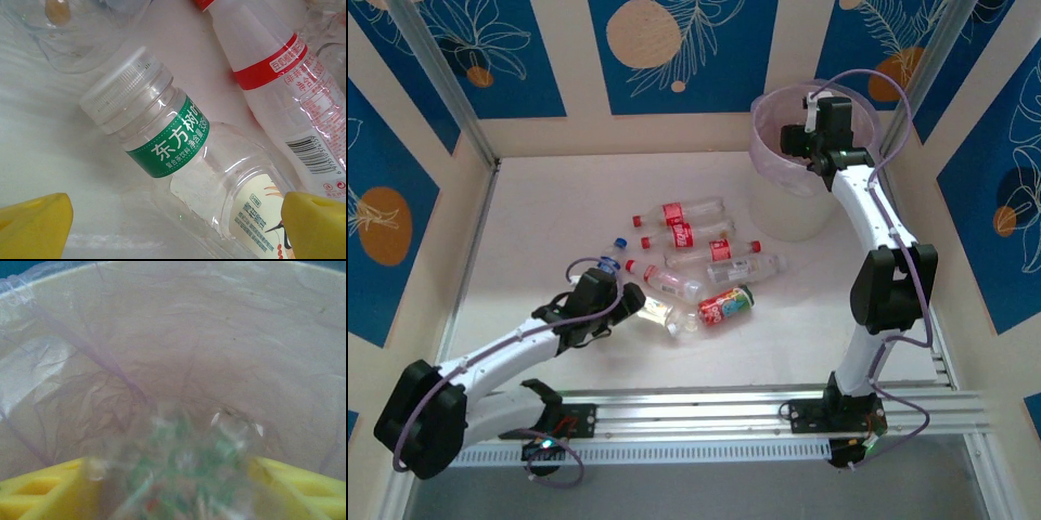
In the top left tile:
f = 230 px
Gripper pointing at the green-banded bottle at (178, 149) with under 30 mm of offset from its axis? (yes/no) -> yes
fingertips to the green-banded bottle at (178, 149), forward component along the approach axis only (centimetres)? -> approximately 1.1 cm
